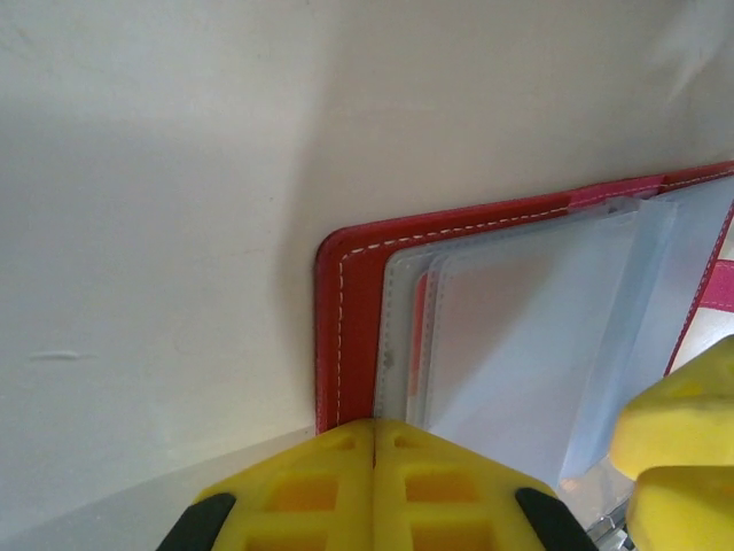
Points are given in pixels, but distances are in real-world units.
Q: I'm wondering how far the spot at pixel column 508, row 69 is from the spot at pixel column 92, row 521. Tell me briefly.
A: About 9.9cm.
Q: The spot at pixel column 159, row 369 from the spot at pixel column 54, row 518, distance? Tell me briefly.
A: Somewhere around 2.7cm.
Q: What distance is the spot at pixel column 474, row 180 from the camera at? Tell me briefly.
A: About 8.4cm from the camera.
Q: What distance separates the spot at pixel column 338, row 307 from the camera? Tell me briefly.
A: The spot at pixel column 338, row 307 sits about 7.4cm away.
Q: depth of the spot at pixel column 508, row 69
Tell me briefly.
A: Its depth is about 7.7cm.
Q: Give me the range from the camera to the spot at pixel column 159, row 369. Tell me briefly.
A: It's roughly 6.4cm from the lens.
